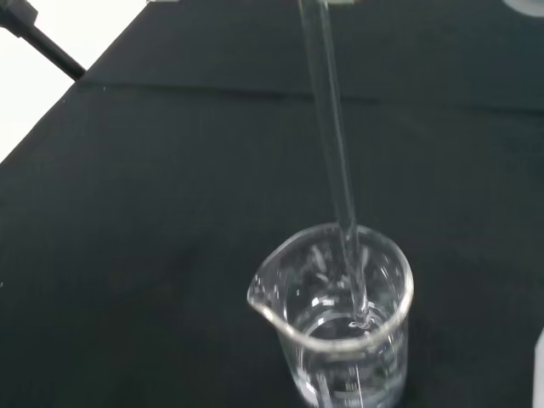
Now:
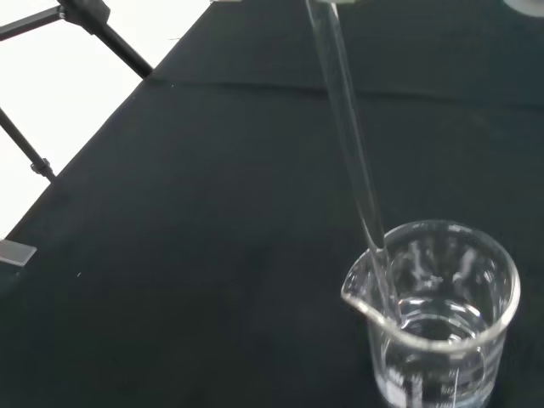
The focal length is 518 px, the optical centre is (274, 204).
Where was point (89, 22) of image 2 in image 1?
[15, 24]
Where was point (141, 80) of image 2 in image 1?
[73, 82]
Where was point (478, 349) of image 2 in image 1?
[374, 346]
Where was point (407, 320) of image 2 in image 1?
[323, 319]
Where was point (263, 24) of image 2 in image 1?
[197, 24]
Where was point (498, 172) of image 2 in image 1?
[417, 170]
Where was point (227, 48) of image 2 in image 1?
[161, 50]
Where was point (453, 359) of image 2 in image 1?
[350, 358]
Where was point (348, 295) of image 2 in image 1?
[252, 300]
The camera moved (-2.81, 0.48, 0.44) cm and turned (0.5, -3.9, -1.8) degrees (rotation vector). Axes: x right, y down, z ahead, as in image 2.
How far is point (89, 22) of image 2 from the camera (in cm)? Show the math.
Match in image 1: (15, 24)
Lens distortion: small
With the camera's turn undone = (15, 24) rotated by (-0.5, 3.9, 1.8) degrees = (64, 27)
Parallax in x = 64 - 89 = -25 px
Pixels from centre = 64 - 274 = -210 px
Depth = (focal length * move right - pixels from centre * move ahead) / parallax = (518 * (-2.81) - (-210) * 0.44) / (-25) = (-1455.58 - (-92.4)) / (-25) = -1363.18 / (-25) = 54.5 cm
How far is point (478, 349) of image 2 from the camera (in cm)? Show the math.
Match in image 1: (374, 346)
Lens distortion: small
With the camera's turn undone = (374, 346) rotated by (-0.5, 3.9, 1.8) degrees = (407, 357)
Parallax in x = 407 - 478 = -71 px
Pixels from centre = 407 - 274 = 133 px
Depth = (focal length * move right - pixels from centre * move ahead) / parallax = (518 * (-2.81) - 133 * 0.44) / (-71) = (-1455.58 - 58.52) / (-71) = -1514.1 / (-71) = 21.3 cm
